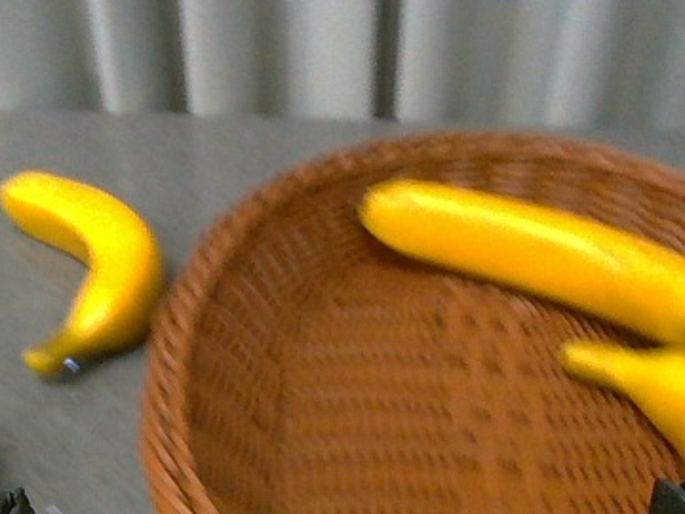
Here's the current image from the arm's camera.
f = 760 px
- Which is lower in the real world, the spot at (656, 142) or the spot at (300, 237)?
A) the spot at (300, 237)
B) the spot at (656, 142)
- B) the spot at (656, 142)
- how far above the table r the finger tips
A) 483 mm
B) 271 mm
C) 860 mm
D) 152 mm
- D) 152 mm
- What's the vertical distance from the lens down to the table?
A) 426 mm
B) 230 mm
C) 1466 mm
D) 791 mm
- B) 230 mm
